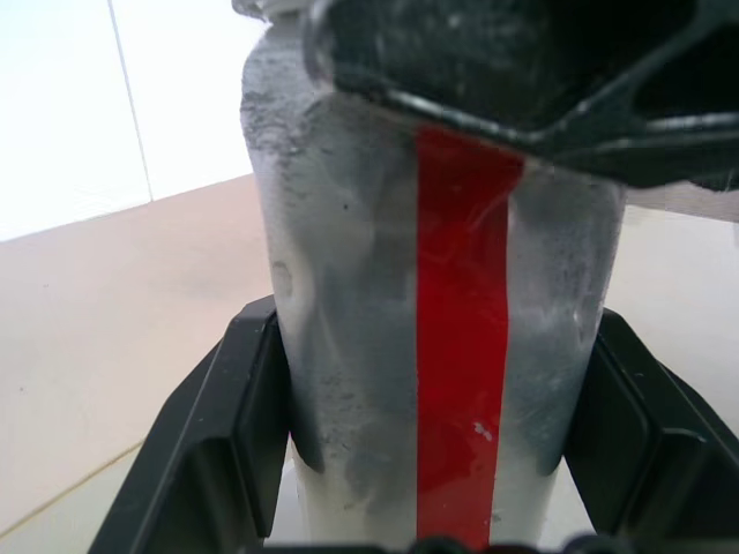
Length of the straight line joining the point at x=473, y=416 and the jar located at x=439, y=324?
0.6 inches
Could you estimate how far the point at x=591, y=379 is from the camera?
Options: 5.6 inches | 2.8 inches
2.8 inches
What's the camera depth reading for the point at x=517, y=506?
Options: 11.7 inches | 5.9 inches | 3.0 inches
3.0 inches
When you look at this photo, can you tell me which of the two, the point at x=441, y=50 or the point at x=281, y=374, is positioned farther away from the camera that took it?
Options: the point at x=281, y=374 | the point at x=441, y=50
the point at x=281, y=374
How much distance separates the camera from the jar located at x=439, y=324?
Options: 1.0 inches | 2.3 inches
2.3 inches
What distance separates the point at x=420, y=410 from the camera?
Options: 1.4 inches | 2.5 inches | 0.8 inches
2.5 inches
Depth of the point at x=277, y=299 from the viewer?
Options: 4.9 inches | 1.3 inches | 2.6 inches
2.6 inches
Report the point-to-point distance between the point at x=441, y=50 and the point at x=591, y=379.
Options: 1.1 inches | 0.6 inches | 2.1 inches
2.1 inches
